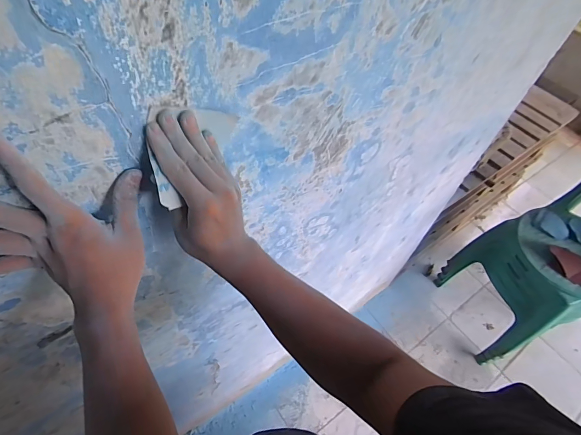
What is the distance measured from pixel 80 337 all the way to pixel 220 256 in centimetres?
14.6

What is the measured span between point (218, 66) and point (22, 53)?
0.468 ft

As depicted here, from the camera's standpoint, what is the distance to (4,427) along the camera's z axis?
524 mm

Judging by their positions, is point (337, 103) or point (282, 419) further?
point (282, 419)

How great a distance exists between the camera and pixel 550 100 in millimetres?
1908

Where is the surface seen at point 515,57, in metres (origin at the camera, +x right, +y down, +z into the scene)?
(0.446, -0.319, 0.695)

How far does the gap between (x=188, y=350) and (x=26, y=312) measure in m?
0.41

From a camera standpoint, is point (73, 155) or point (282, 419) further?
point (282, 419)

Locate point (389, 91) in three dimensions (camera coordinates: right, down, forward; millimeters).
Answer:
(144, -185, 511)

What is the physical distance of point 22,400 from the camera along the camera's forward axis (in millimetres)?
502

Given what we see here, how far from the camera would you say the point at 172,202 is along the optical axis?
0.33 m

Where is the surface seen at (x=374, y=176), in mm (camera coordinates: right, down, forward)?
(167, -83, 693)

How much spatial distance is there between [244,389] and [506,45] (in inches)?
53.24

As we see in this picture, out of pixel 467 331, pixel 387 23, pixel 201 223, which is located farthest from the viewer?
pixel 467 331

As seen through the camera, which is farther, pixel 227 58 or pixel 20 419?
pixel 20 419

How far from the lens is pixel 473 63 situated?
61.5 centimetres

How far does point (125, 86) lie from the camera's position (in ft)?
0.89

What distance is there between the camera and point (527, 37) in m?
0.67

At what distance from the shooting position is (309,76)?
0.39 meters

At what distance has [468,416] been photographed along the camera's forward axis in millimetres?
307

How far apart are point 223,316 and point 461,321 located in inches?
55.84

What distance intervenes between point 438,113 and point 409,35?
0.25 m

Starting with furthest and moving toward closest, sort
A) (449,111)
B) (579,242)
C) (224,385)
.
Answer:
(579,242), (224,385), (449,111)
